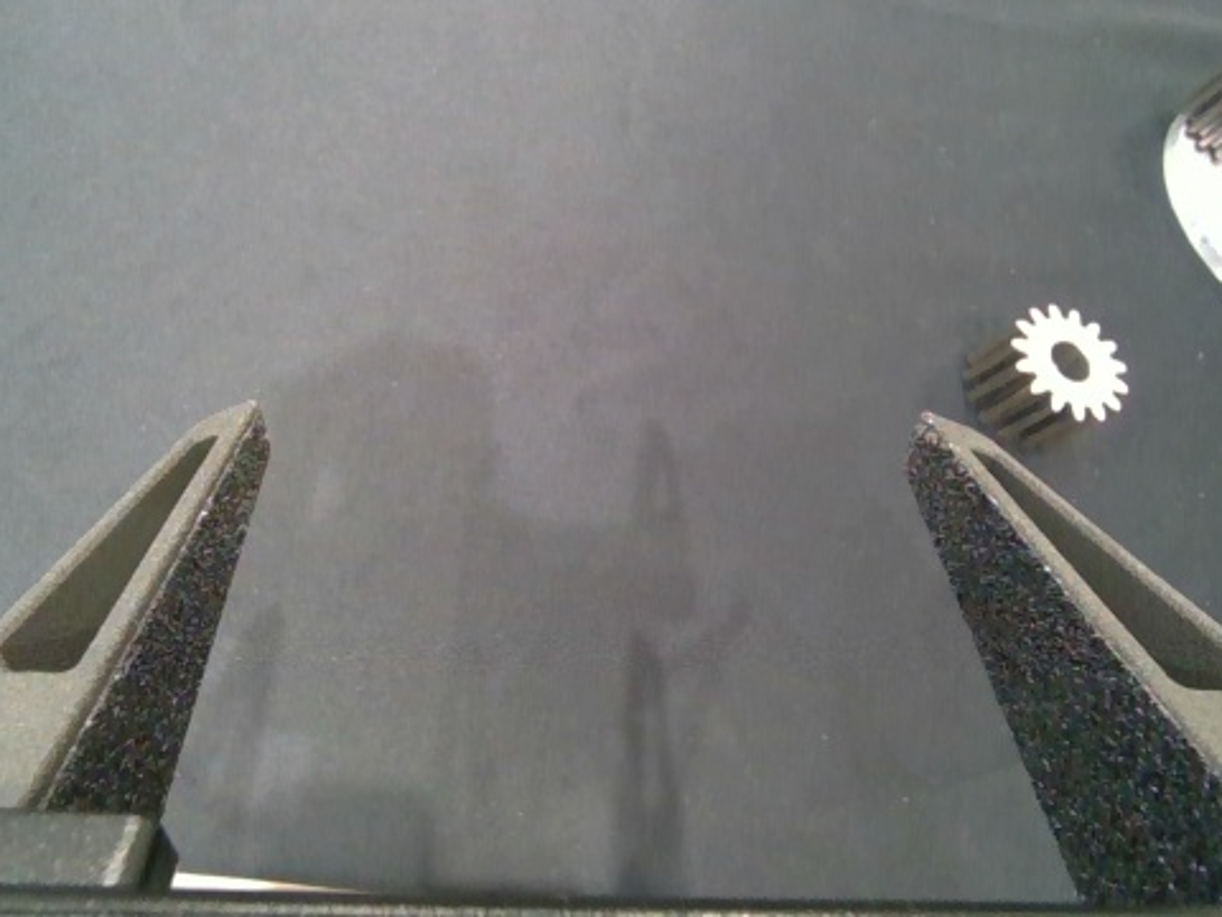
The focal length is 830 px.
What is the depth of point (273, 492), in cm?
22.7
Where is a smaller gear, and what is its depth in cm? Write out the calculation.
Location: (1047, 385)
Endpoints: (1012, 334), (1080, 423)
Size in pixels = sqrt((1080 - 1012)**2 + (423 - 334)**2) = 112 px
Real size ~ 3.5 cm
Distance from the camera = focal length * real size / size in pixels = 830 * 3.5 / 112 = 25.9 cm
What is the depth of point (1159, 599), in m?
0.086
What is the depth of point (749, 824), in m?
0.222
